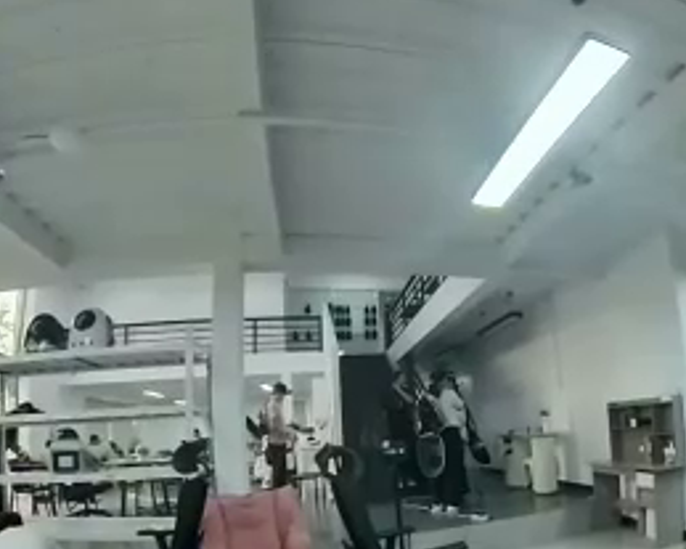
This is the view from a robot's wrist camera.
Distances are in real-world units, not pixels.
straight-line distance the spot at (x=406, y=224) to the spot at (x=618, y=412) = 2.74 meters
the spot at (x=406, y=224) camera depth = 3.46 meters
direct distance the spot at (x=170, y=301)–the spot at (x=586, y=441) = 7.18 meters
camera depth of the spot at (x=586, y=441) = 3.56 meters
